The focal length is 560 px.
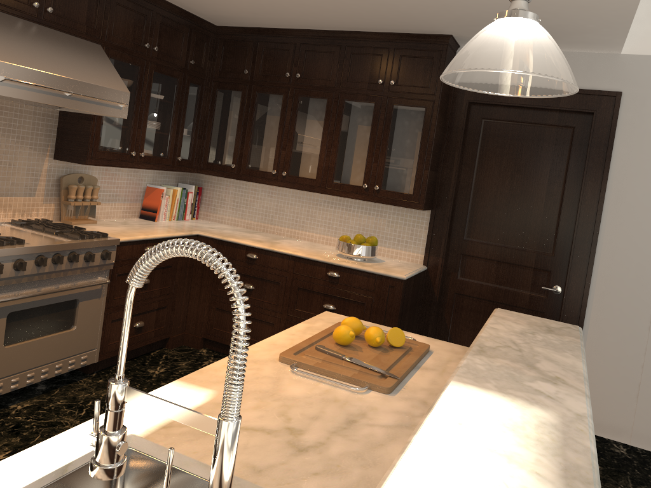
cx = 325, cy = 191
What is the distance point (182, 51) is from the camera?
14.4ft

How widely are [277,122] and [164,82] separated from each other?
92 centimetres

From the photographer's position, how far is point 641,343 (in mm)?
3728

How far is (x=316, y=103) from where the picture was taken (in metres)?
4.36

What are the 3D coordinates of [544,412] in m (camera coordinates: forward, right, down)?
(1.22, 0.48, 0.48)

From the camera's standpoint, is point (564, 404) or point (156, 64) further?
point (156, 64)

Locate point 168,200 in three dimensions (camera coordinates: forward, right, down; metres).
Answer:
(4.68, -1.31, 0.08)

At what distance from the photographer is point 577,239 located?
388cm

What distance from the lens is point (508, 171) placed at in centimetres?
417

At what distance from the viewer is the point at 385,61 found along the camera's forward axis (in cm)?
414

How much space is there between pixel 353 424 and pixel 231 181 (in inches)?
147

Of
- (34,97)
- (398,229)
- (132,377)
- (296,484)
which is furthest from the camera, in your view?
(398,229)

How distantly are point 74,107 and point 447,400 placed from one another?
2744 millimetres

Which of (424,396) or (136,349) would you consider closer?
(424,396)

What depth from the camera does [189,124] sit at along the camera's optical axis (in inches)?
182

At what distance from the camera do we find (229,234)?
14.7ft

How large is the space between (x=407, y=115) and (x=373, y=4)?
895 millimetres

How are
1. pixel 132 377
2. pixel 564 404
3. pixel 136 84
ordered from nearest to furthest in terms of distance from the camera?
pixel 564 404, pixel 132 377, pixel 136 84

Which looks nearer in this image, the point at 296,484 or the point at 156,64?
the point at 296,484

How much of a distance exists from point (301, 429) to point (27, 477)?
601 mm

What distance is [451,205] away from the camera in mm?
4233

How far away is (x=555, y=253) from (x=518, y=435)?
126 inches

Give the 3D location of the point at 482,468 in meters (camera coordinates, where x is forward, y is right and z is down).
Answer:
(0.94, 0.26, 0.47)
